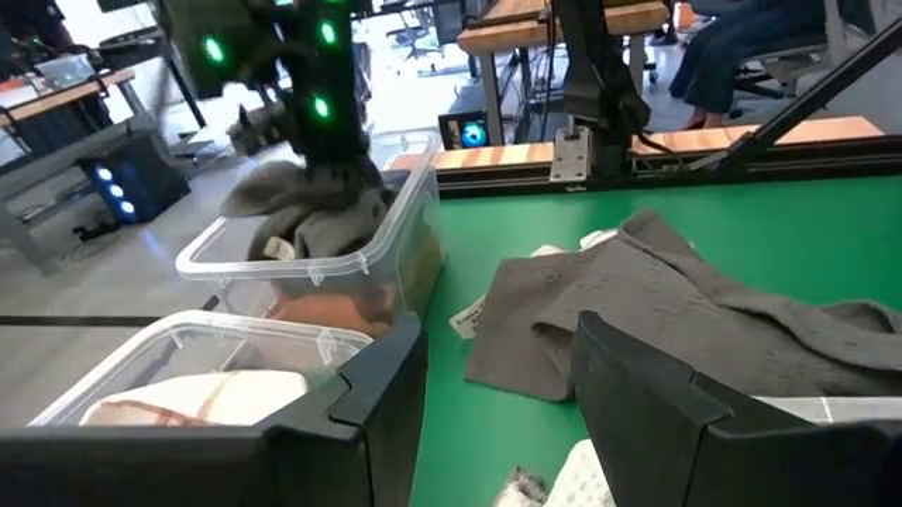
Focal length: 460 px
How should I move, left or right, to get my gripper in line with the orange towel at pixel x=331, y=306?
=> Going by the photo, left.
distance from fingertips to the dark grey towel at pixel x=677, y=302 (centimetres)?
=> Close to 25.0 centimetres.
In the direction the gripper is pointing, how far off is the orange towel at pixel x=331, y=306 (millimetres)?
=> 235 millimetres in the pointing direction.
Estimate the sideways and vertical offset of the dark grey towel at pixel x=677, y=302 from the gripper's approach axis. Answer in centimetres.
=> Move the gripper 14.3 centimetres right and 8.1 centimetres down.
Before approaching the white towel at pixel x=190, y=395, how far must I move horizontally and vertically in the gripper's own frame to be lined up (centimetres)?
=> Aligning the claw with the white towel at pixel x=190, y=395 in gripper coordinates takes 16.9 centimetres left and 11.5 centimetres down.
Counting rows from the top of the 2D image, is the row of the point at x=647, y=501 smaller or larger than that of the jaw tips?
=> The row number is larger for the point at x=647, y=501.
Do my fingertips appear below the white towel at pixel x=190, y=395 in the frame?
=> No.
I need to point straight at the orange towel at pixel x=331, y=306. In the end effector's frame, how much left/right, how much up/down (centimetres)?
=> To center the orange towel at pixel x=331, y=306 on the tool axis, the gripper moves 11.0 centimetres left and 10.7 centimetres down.
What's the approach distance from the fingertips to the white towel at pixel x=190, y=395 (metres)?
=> 0.130 metres along the approach axis.
